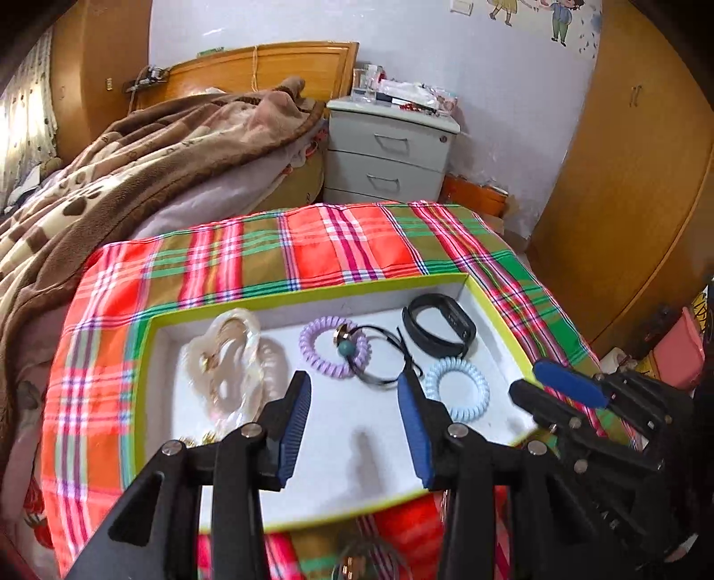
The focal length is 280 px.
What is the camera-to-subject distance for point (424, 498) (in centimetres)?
14.2

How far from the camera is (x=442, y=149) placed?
0.701 metres

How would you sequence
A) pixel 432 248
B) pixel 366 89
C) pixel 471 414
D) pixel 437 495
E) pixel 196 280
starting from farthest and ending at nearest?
pixel 366 89
pixel 432 248
pixel 196 280
pixel 471 414
pixel 437 495

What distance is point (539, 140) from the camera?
2.884 ft

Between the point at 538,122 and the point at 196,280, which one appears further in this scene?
the point at 538,122

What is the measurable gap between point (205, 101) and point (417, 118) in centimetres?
92.1

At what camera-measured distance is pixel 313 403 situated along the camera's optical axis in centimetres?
17.8

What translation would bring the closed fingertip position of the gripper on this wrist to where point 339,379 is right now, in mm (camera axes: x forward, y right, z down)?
(62, -9, 17)

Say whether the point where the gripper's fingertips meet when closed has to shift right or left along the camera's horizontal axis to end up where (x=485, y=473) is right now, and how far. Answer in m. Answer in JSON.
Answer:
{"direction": "right", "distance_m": 0.036}

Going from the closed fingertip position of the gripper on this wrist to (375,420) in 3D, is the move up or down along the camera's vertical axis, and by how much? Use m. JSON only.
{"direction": "down", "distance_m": 0.042}

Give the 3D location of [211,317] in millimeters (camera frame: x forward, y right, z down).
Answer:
(190, -108, 8)

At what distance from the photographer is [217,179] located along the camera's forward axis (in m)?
0.446

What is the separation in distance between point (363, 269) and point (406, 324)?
0.257ft

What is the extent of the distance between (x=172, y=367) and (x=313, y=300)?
12.7 centimetres

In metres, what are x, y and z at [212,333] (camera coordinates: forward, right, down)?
(0.168, -0.096, 0.018)

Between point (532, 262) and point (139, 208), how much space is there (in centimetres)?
154.4

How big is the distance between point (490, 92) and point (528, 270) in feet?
3.562

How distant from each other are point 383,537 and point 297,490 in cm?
6.2

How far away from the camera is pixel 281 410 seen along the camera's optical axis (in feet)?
0.293

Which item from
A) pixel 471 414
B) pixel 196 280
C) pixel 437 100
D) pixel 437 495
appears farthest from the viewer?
pixel 437 100

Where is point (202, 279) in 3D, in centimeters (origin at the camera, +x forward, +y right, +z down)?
(24.0, -14.8, -2.7)

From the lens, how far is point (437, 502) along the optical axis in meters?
0.141

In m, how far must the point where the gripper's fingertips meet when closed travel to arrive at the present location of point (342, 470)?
0.070

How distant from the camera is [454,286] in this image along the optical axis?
24.4 cm

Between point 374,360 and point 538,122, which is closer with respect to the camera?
point 374,360

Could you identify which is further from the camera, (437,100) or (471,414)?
(437,100)

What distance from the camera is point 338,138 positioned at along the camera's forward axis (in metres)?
0.742
